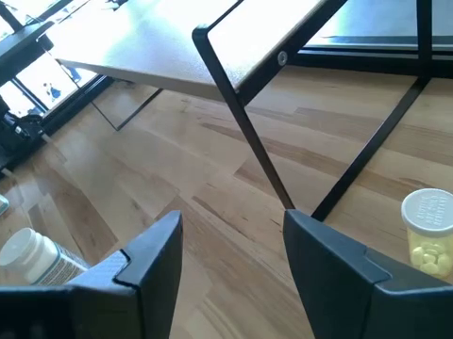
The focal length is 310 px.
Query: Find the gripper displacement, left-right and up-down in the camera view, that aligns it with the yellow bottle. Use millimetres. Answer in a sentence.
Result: Move 103 mm right and 27 mm down to align with the yellow bottle.
